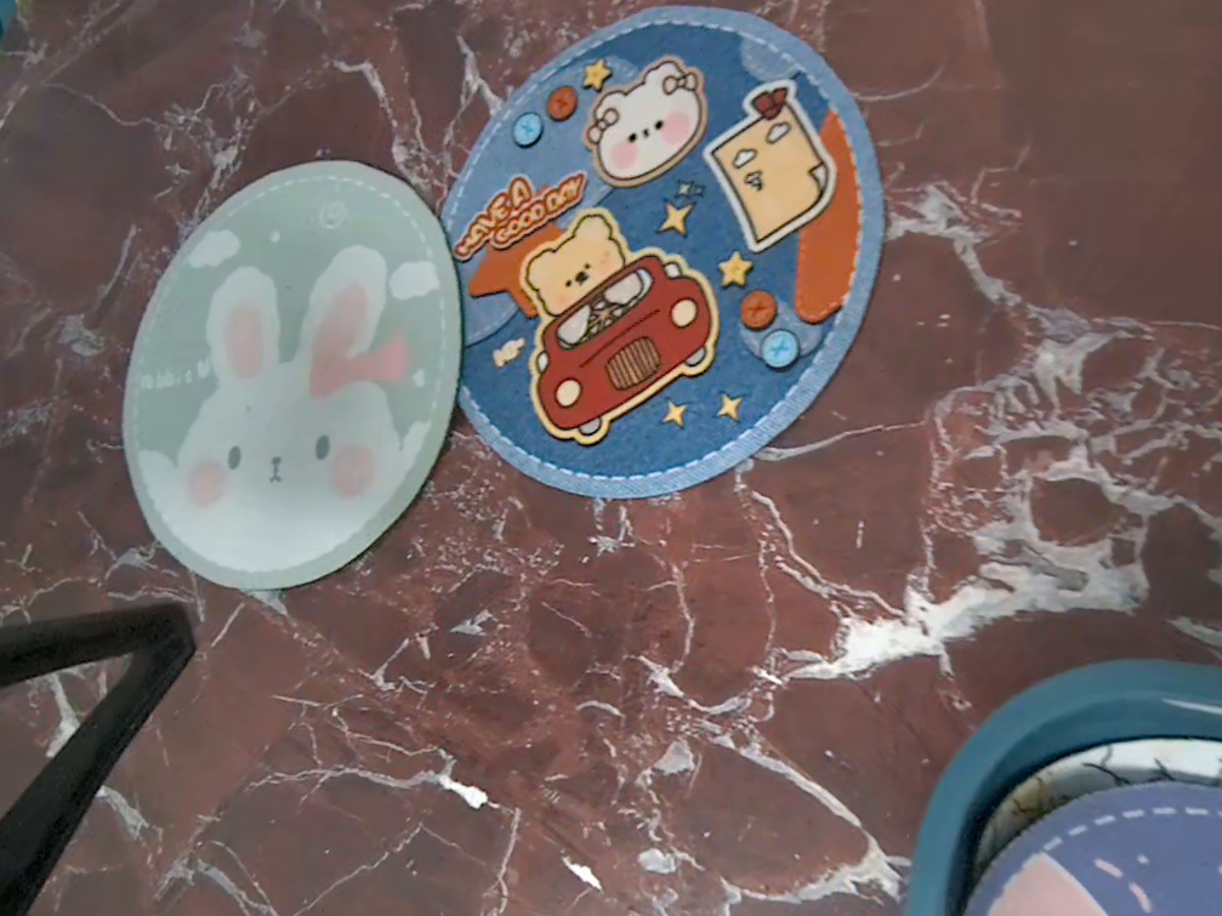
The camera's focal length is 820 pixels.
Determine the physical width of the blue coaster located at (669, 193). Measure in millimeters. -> about 170 mm
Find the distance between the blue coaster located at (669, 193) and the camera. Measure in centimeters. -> about 31.2 cm
